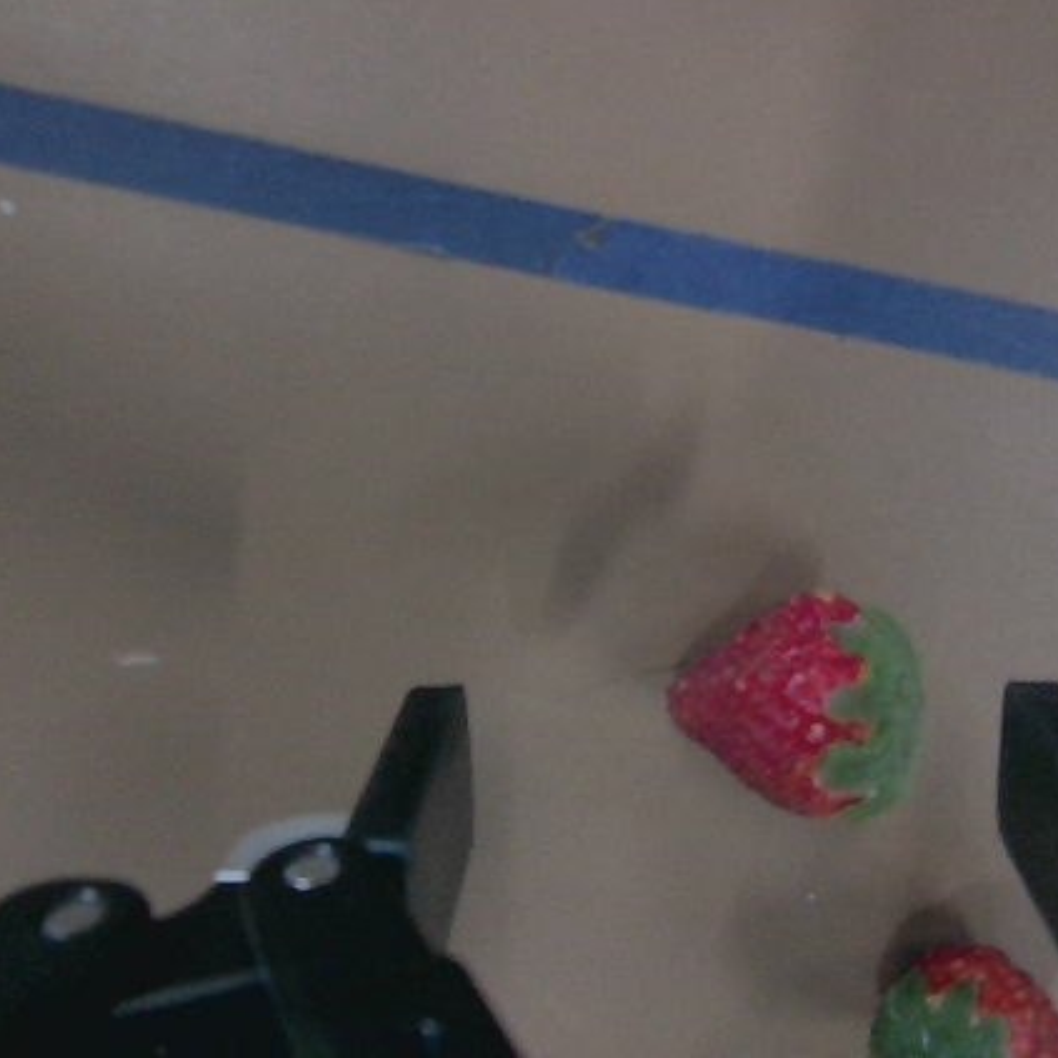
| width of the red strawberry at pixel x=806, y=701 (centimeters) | 3 |
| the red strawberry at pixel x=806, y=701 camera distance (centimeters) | 16 |
